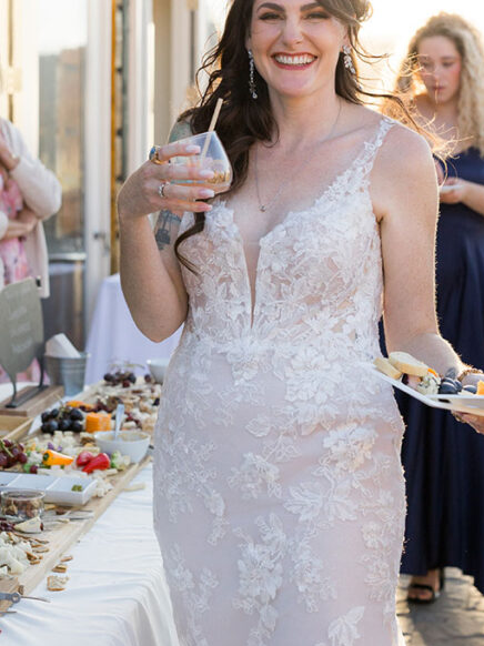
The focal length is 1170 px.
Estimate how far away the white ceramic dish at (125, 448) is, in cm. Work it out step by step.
Opposite edges: (95, 443), (150, 443)
Actual span ≈ 12.9 cm
Apparent span = 150 - 95 = 55 px
Distance from the camera = focal length * actual span / apparent span = 1170 * 12.9 / 55 = 274.4 cm
